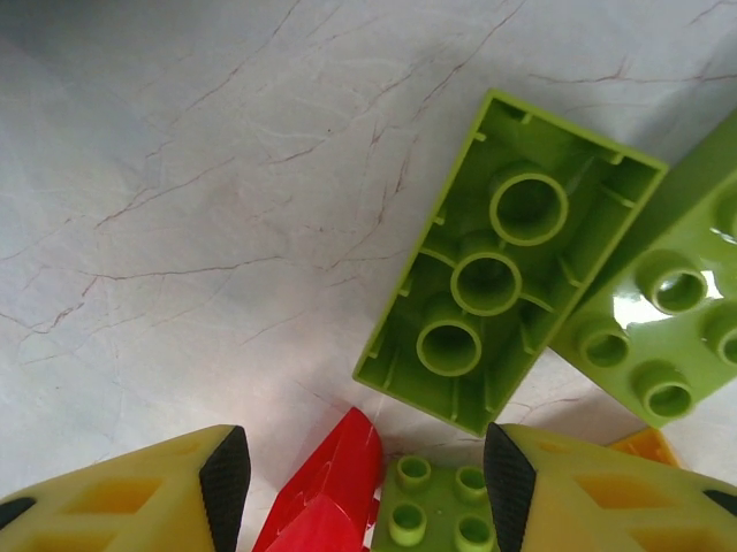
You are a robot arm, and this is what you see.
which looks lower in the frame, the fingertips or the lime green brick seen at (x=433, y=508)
the lime green brick seen at (x=433, y=508)
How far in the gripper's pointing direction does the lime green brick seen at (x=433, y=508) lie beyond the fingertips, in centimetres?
0.9 cm
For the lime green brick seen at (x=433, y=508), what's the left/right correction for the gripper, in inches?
right 0.7 in
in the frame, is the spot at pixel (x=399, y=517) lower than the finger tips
yes
